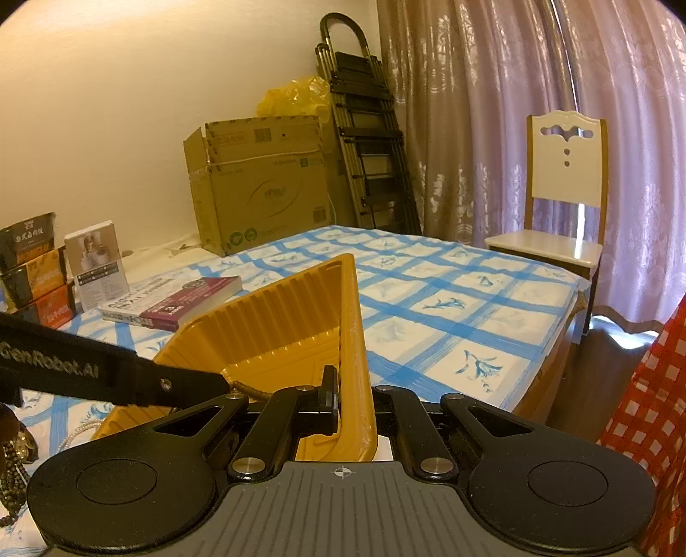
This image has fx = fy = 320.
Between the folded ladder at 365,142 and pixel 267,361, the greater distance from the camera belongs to the folded ladder at 365,142.
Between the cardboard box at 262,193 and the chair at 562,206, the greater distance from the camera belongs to the chair.
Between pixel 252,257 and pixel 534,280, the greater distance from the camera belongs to pixel 252,257.
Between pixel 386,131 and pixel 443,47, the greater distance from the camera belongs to pixel 386,131.
